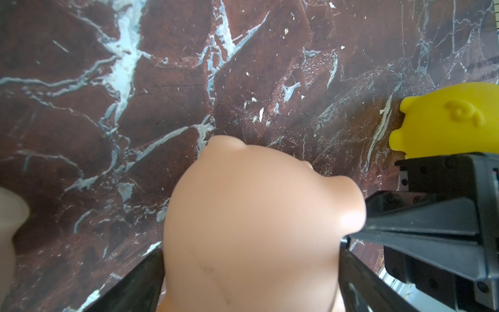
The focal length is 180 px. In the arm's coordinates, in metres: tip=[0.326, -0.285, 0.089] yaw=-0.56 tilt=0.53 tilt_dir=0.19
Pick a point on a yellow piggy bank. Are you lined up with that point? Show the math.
Yellow piggy bank: at (451, 121)
Spot straight below the gripper: (217, 205)
Offset right in the image ≈ 0.236 m
Offset up in the image ≈ 0.072 m
Image right, in the arm's axes = (cos(yaw), sin(yaw)) = (cos(-0.56), sin(-0.56)) = (0.847, -0.531)
Image up, in the arm's axes = (-sin(yaw), cos(yaw)) = (0.531, 0.847)
Move = offset right × image right + offset up × image up = 0.236 × (0.847, -0.531) + 0.072 × (0.531, 0.847) = (0.238, -0.064) m
New position = tip + move = (0.326, -0.285) + (0.238, -0.064) = (0.564, -0.349) m
Distance to move = √(0.238² + (-0.064)²) = 0.246 m
Lined up (within 0.02 m)? 0.246 ≥ 0.02, so no
